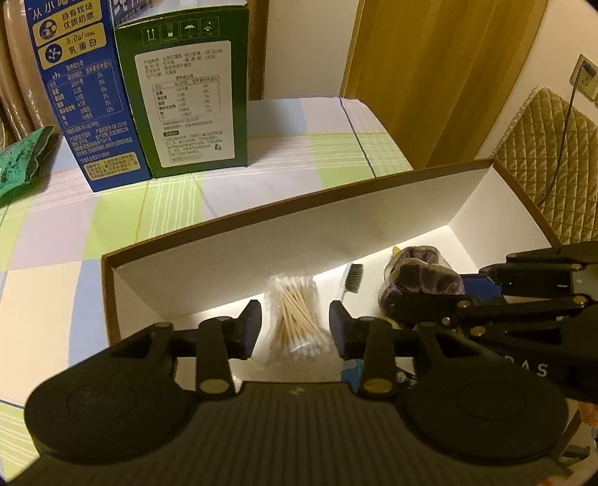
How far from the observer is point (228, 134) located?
0.29 m

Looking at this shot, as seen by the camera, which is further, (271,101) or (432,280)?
(271,101)

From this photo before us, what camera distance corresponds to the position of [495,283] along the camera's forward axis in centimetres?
15.4

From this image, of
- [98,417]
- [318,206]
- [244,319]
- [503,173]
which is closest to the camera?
[98,417]

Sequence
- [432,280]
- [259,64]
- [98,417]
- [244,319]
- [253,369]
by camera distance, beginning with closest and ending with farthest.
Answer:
[98,417] → [244,319] → [432,280] → [253,369] → [259,64]

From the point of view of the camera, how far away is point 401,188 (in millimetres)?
194

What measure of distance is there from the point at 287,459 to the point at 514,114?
83.6 cm

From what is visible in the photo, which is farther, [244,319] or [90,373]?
[244,319]

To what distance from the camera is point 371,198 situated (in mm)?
189

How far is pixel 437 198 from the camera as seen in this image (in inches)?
9.25

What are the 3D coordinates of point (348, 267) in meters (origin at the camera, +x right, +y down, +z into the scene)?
(0.050, 0.028, 0.265)

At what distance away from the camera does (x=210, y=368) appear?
0.221ft

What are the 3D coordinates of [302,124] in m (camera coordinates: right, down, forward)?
(0.009, -0.175, 0.400)

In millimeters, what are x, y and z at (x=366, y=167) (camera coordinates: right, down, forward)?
(93, -96, 359)

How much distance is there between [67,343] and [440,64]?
72.3cm

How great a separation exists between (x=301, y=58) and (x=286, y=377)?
1.19 meters

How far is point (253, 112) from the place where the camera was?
1.331 feet

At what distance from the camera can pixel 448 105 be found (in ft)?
1.70

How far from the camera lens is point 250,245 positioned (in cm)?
17.5

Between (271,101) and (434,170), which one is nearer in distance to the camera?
(434,170)

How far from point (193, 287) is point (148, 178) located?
196mm

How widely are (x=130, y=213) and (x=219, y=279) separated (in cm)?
17.3

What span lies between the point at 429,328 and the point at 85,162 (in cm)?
36.0
